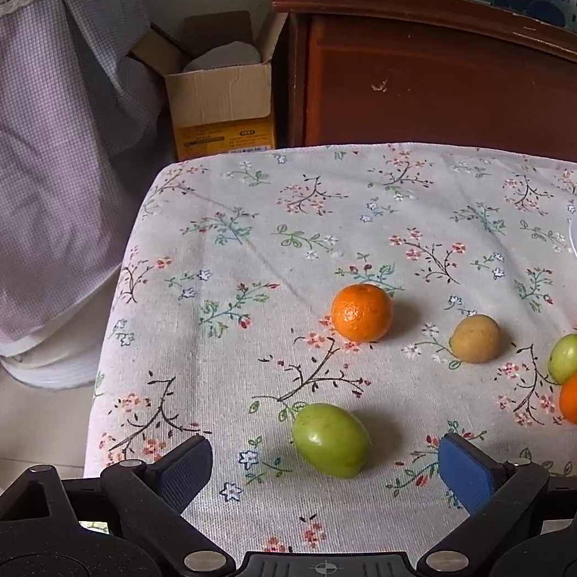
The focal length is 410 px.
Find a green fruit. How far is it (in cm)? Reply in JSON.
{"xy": [331, 440], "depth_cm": 16.4}
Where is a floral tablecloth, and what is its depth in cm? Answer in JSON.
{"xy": [270, 224], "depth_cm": 29.0}
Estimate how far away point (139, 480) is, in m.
0.087
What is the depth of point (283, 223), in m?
0.291
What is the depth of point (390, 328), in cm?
23.5
